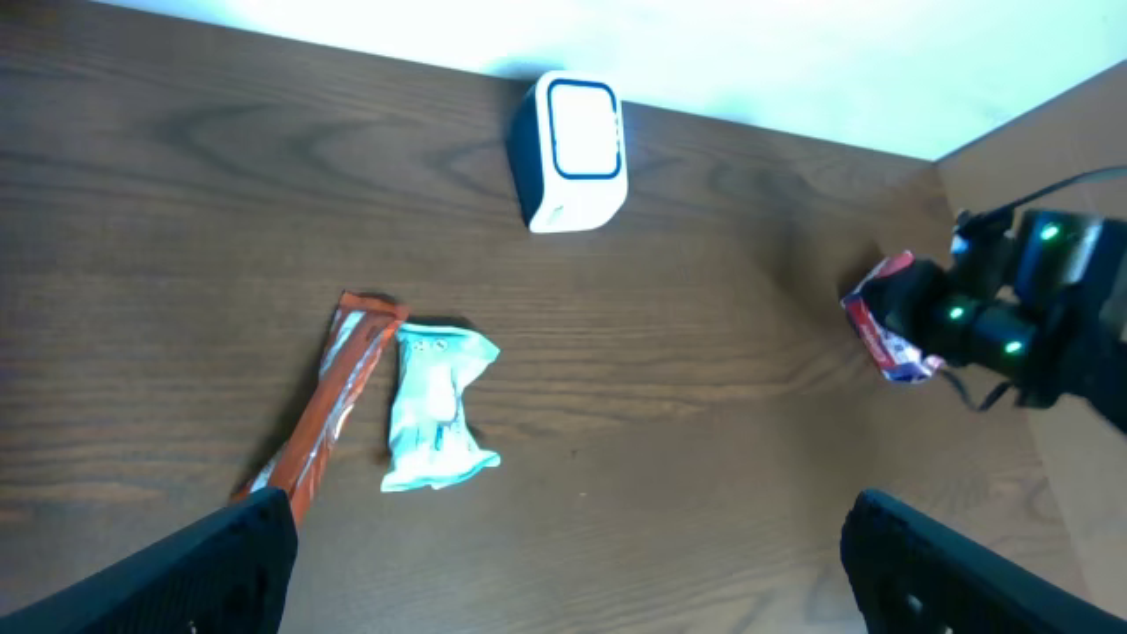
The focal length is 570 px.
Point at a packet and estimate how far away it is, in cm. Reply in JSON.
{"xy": [448, 353], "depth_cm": 41.9}
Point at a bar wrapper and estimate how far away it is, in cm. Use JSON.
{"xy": [370, 317], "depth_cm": 41.5}
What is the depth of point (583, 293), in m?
0.541
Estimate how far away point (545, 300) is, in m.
0.517
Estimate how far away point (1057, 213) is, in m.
0.393
